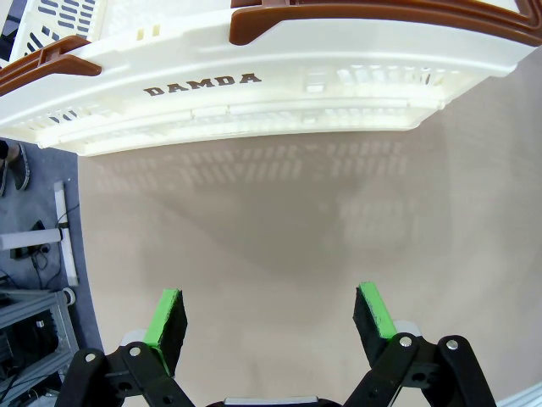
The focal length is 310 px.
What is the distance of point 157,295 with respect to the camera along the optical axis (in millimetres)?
311

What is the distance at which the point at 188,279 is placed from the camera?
1.008ft

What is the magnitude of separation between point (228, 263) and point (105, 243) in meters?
0.15

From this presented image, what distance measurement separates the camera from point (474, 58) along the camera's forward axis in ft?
0.38

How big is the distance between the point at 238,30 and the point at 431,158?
10.01 inches

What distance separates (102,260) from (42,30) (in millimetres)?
268

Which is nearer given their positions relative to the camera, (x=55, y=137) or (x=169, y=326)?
(x=169, y=326)

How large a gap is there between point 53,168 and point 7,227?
0.53 metres

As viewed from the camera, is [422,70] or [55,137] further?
[55,137]

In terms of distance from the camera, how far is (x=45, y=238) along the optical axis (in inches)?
42.25

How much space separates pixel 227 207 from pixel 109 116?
0.14 meters

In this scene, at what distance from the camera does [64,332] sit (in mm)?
1104

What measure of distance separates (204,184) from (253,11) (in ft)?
0.73

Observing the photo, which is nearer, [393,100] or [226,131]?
[393,100]

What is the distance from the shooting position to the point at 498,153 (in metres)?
0.28

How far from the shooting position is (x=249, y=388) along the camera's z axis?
0.30 metres

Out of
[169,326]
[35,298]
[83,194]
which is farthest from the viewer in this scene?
[35,298]

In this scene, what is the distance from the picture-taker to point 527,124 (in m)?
0.27

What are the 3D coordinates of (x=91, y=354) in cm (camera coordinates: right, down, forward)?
(-6.3, 5.2, 8.8)

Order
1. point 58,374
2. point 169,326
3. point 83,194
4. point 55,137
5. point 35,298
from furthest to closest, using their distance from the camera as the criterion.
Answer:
point 58,374
point 35,298
point 83,194
point 55,137
point 169,326

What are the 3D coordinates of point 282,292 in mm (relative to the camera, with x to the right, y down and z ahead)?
(13, 83, 300)

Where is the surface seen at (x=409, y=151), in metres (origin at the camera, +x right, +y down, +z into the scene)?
(0.142, -0.058, 0.288)

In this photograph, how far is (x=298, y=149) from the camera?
0.30 metres
